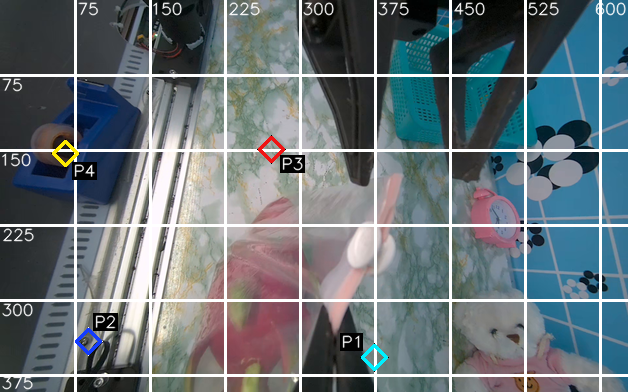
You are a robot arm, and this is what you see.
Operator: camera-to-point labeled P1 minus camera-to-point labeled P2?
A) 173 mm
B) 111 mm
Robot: B
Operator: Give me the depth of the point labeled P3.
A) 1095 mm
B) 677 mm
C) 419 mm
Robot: C
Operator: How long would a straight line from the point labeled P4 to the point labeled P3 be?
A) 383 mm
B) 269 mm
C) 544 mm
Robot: B
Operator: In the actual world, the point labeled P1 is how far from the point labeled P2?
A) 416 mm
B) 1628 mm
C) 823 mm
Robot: A
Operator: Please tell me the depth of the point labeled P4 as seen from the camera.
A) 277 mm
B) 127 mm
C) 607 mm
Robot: A
